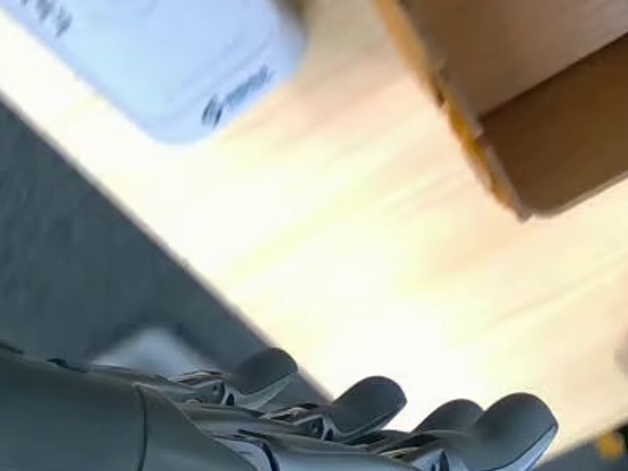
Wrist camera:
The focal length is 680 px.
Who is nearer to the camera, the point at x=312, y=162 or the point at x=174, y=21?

The point at x=174, y=21

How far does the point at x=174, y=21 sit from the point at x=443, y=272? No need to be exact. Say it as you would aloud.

Nine inches

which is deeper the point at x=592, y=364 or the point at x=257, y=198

The point at x=592, y=364

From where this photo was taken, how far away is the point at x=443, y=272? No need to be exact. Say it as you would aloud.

Seventeen inches

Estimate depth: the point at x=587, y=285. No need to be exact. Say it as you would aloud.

Nineteen inches

